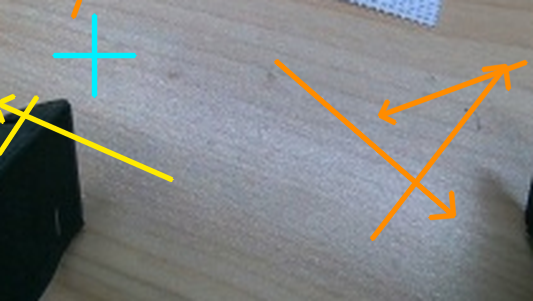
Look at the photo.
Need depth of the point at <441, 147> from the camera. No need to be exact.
4 in
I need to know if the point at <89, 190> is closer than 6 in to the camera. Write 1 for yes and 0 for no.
1
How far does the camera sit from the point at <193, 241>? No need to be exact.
4 in
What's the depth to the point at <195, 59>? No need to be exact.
5 in
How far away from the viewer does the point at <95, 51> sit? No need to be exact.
5 in
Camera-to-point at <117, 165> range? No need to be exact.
4 in
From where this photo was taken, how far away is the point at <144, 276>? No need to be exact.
4 in
